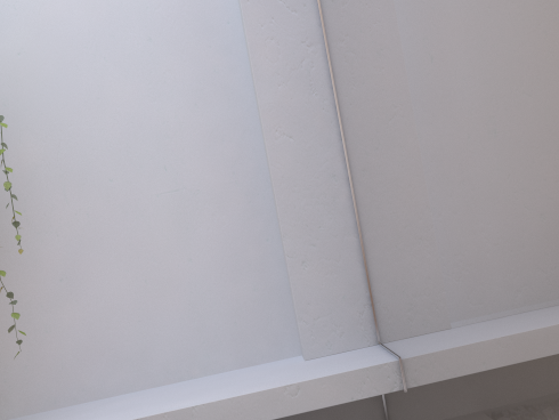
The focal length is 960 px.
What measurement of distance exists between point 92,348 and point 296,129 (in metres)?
1.14

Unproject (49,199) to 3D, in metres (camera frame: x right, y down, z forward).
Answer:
(-0.86, -0.04, 3.86)

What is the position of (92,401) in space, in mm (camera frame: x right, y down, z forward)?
(-687, 736, 3835)

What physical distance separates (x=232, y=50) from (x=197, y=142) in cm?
39

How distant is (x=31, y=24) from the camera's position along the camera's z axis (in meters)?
3.88

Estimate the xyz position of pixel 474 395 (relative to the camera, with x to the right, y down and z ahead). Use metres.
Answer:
(0.44, 0.42, 2.10)

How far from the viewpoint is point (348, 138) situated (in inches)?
139

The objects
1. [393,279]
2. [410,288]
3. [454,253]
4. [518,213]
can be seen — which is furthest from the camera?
[393,279]

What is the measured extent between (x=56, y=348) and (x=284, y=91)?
51.2 inches

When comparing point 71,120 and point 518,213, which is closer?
point 518,213

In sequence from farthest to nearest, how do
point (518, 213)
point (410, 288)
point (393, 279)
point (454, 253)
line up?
1. point (393, 279)
2. point (410, 288)
3. point (454, 253)
4. point (518, 213)

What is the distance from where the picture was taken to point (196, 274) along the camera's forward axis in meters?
3.87

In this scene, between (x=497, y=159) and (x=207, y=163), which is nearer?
(x=497, y=159)

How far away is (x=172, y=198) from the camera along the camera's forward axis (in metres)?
3.87

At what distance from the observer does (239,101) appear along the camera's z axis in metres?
3.90

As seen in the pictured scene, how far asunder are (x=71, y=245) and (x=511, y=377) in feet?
8.03

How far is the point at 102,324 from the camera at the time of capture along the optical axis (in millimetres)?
3847

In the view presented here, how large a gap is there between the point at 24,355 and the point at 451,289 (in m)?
2.18

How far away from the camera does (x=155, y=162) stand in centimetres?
388

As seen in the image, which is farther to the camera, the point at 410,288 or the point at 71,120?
the point at 71,120

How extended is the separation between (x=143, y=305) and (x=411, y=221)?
162 cm

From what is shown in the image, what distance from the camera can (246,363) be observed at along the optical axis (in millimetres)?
3859

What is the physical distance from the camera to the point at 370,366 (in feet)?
10.5
